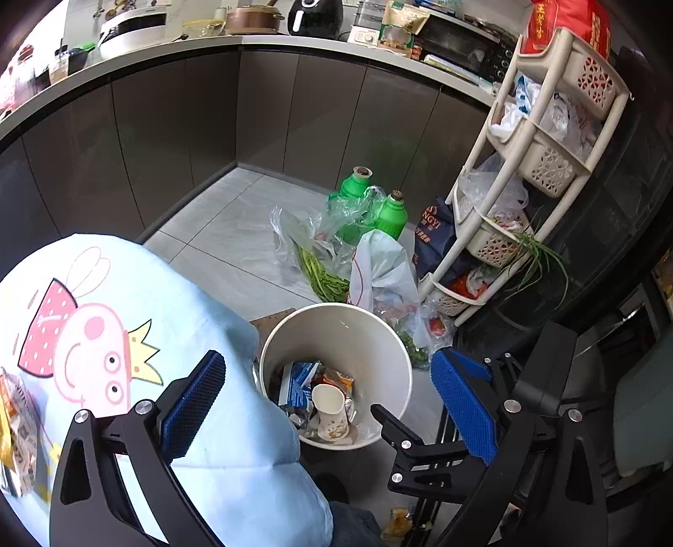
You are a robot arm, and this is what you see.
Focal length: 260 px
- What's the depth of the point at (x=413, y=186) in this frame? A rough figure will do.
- Its depth is about 43 in.
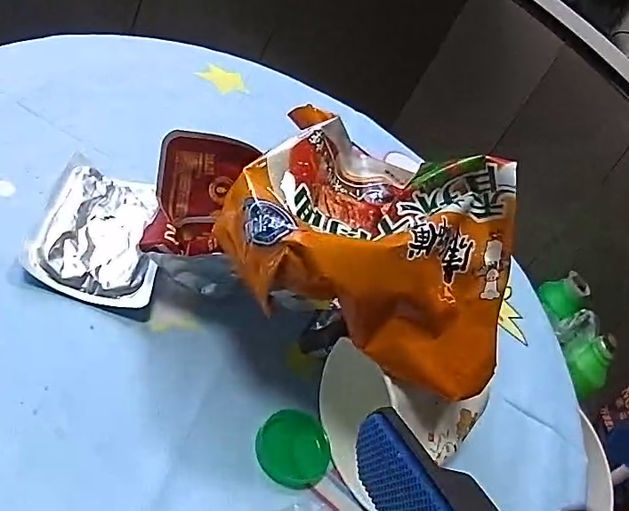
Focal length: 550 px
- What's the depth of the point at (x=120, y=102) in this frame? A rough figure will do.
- Its depth is about 15 in.
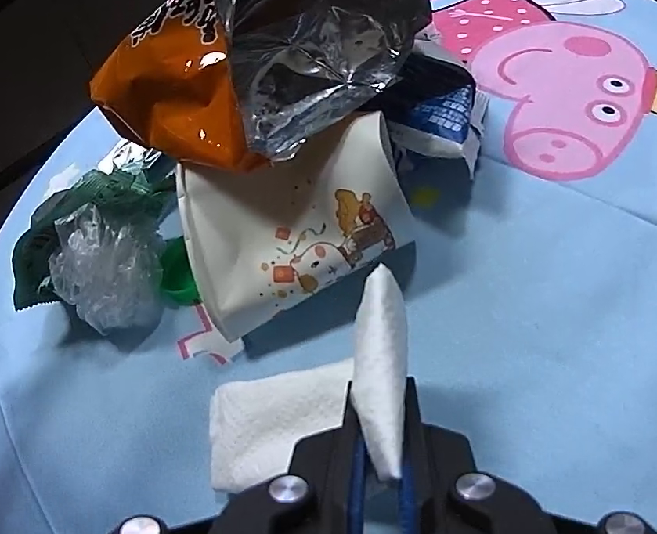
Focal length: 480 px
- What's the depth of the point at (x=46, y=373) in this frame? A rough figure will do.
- Its depth is about 8 in.
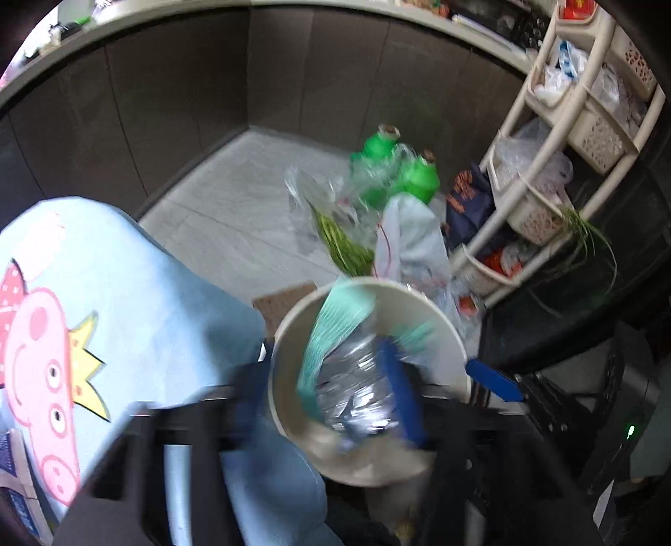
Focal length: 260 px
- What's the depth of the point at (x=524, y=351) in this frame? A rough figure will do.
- Its depth is about 21 in.
